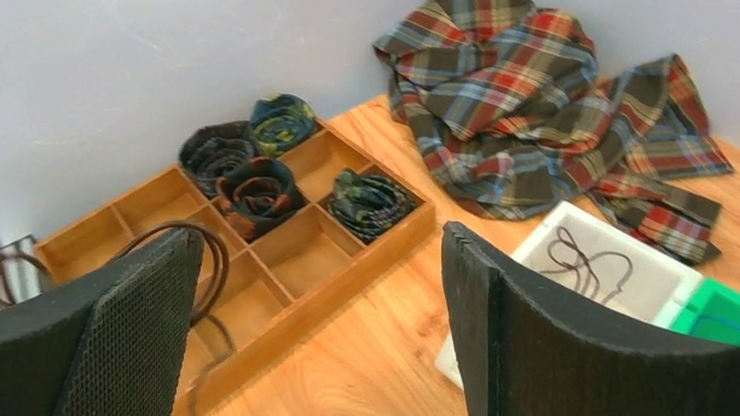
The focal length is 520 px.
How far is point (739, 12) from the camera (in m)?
0.526
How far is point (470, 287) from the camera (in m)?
0.117
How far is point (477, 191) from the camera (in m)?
0.570
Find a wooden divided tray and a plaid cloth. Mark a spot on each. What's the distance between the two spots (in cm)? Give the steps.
Wooden divided tray: pixel (307, 266), depth ≈ 54.5 cm
Plaid cloth: pixel (535, 134), depth ≈ 59.2 cm
Difference in the image plane ≈ 29.2 cm
Depth difference = 59.2 - 54.5 = 4.7 cm
Straight-line distance = √(difference in the image plane² + depth difference²) = √(29.2² + 4.7²) = 29.6 cm
